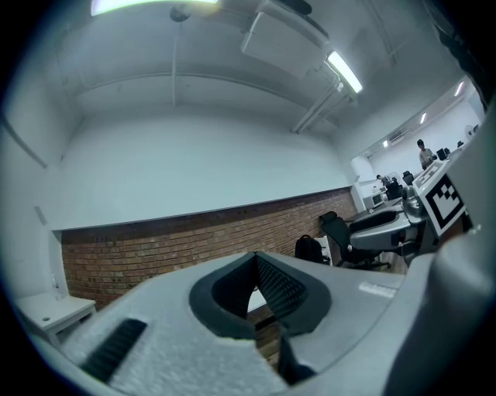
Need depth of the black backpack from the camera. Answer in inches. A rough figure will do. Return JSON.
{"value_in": 44}
